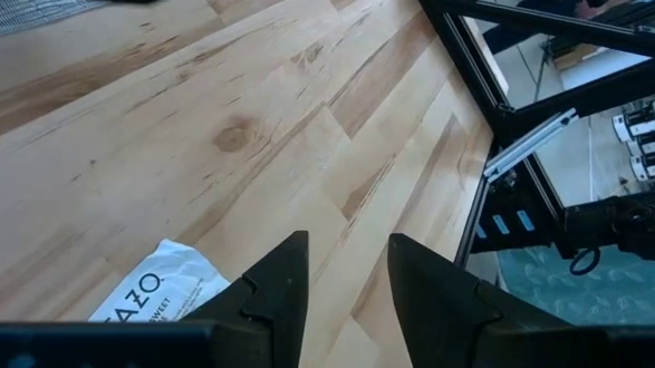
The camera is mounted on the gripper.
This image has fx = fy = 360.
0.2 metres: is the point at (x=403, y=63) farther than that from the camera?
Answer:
Yes
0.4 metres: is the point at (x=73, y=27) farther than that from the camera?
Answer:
No
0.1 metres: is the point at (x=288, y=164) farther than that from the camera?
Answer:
Yes
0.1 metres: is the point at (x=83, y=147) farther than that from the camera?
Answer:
Yes
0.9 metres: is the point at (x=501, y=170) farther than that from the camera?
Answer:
No
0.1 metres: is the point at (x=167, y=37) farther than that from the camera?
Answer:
Yes
